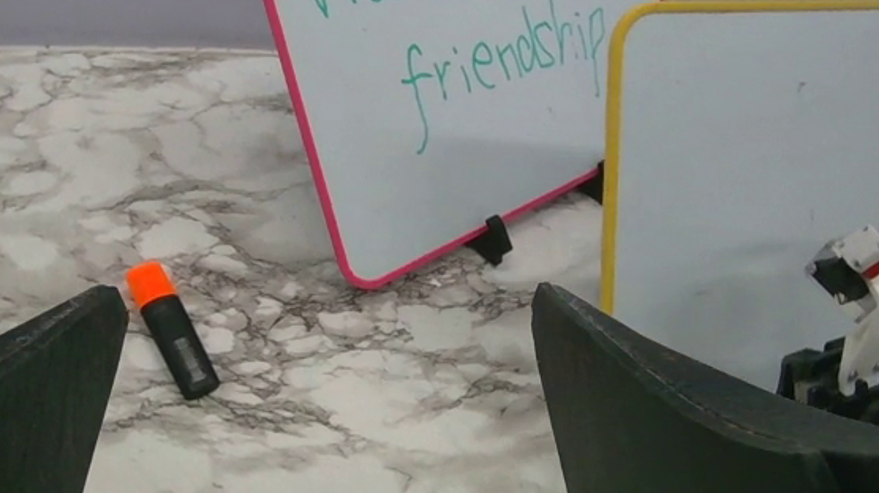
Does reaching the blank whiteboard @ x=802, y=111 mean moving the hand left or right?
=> right
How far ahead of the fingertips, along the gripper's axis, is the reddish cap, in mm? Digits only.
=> 184
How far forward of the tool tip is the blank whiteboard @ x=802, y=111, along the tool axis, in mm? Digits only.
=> 228
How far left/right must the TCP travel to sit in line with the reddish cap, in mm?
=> left: 135
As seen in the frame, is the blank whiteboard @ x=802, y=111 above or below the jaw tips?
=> above
